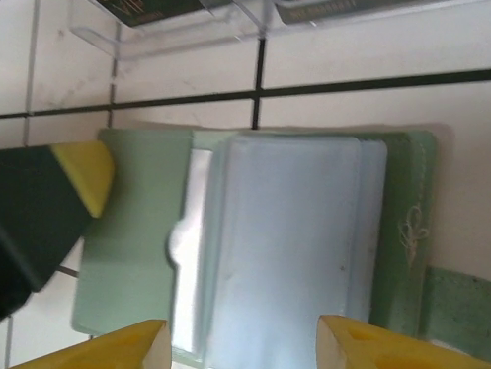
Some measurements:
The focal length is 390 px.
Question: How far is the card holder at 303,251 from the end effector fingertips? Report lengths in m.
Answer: About 0.056 metres.

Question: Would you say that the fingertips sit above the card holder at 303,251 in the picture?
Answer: No.

